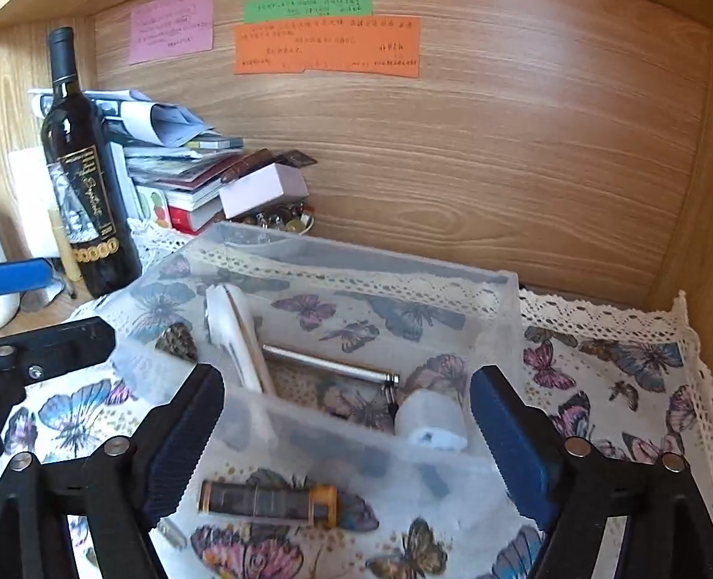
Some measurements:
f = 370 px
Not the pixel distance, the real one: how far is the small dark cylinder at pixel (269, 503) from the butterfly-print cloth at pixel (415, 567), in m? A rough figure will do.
0.09 metres

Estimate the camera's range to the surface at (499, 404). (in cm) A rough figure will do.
9 centimetres

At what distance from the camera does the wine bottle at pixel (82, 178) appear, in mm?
265 millimetres

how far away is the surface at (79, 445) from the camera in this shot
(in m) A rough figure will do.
0.19 metres

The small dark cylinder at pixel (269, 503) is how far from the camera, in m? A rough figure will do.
0.17 metres

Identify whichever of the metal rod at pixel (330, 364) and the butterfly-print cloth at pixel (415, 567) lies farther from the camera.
the metal rod

